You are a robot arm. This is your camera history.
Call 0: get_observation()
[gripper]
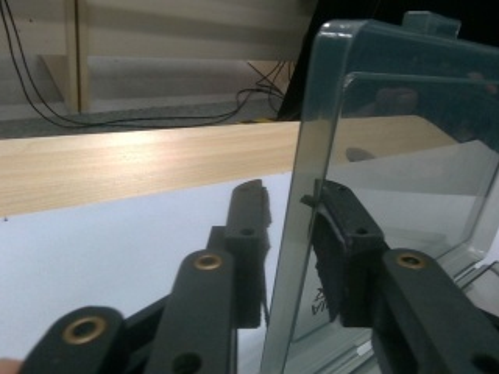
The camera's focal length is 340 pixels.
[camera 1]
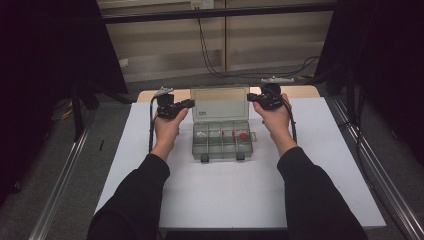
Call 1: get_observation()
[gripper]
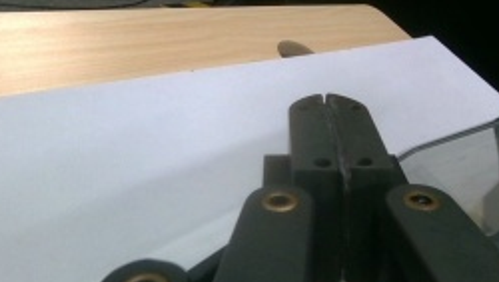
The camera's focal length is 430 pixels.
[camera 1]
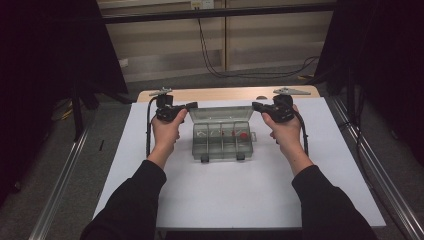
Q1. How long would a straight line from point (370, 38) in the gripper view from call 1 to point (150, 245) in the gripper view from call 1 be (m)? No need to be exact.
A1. About 0.4 m, straight-line.

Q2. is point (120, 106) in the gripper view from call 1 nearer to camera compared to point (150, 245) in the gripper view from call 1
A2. No.

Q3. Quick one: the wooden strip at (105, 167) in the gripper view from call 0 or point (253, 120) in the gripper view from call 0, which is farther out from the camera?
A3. Point (253, 120) in the gripper view from call 0, it's more distant.

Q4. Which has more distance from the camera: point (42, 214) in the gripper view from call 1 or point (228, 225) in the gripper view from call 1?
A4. Point (228, 225) in the gripper view from call 1, it's more distant.

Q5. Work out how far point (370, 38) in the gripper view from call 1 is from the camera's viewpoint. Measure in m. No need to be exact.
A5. It's about 0.5 m away.

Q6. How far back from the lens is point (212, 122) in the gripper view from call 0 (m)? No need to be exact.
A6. About 1.7 m from the camera.

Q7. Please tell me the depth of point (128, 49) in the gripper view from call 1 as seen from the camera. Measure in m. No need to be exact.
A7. Somewhere near 0.3 m.

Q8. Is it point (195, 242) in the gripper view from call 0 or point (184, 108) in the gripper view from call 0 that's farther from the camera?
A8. It would be point (184, 108) in the gripper view from call 0.

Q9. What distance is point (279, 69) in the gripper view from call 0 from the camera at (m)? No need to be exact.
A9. 2.1 m from the camera.

